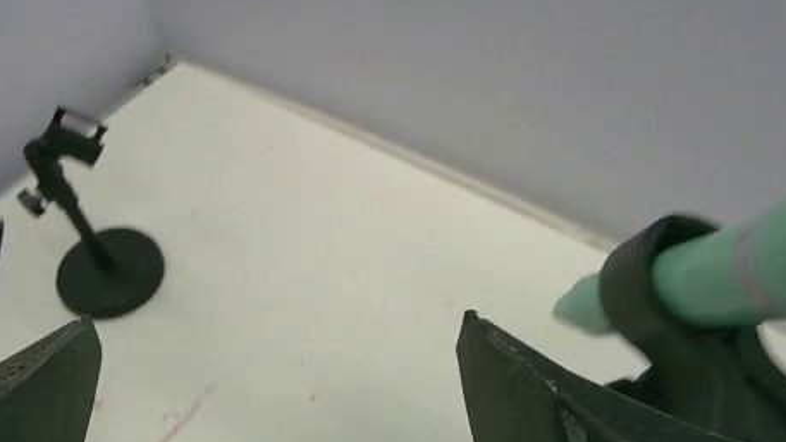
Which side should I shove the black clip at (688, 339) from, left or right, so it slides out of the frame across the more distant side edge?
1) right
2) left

1

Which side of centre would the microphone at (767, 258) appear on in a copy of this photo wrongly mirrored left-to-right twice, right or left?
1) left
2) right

2

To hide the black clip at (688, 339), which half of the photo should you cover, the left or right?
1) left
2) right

2

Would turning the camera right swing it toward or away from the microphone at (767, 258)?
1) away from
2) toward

2

